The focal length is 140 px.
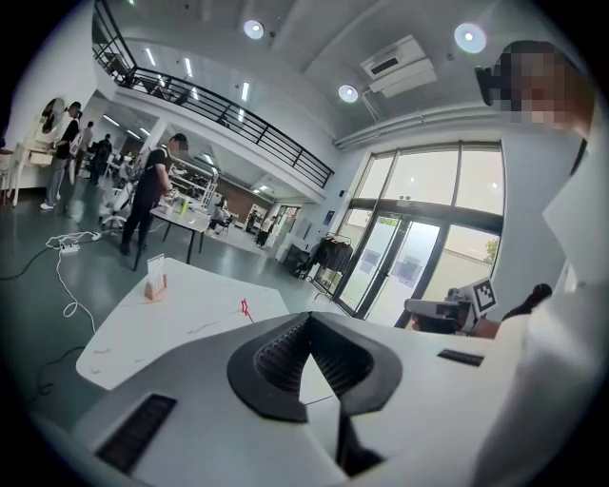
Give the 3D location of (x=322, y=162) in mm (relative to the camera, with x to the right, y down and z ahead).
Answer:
(536, -2724, 4457)

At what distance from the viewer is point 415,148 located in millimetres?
2795

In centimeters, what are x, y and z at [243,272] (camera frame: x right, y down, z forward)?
(-126.2, 59.5, 271.5)

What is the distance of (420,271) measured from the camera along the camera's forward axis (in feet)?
6.829

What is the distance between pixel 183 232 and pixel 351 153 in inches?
217.00

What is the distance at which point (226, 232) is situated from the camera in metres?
5.219

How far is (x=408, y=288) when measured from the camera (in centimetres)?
214.2

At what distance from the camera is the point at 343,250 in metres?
3.122

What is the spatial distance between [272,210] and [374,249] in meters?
4.791

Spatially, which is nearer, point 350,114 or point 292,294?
point 292,294

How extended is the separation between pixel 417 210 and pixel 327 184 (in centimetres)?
309.1

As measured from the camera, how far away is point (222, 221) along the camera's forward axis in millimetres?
4908

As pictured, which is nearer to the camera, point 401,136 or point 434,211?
point 434,211

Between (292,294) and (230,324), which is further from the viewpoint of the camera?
(292,294)

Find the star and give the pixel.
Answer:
(245, 307)

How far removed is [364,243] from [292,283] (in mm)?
1979

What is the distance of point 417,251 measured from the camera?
2.235m

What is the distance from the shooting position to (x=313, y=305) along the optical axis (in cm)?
270.1
